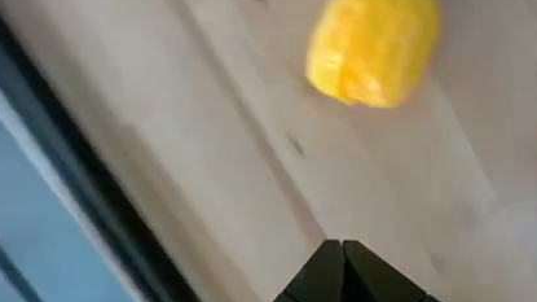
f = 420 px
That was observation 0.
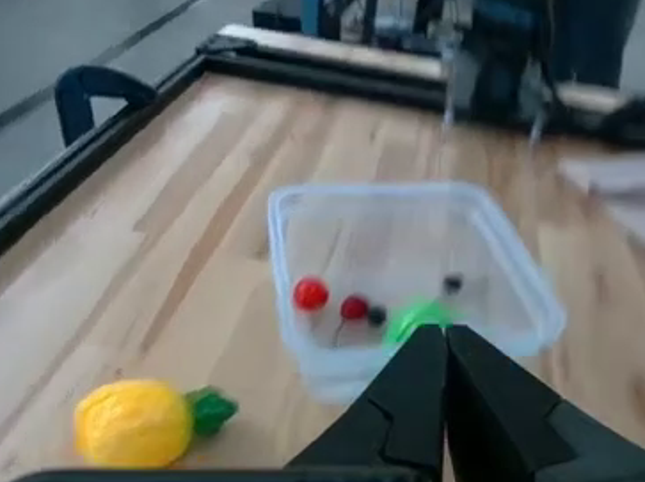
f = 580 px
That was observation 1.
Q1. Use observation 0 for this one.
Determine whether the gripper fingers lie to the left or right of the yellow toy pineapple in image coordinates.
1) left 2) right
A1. 1

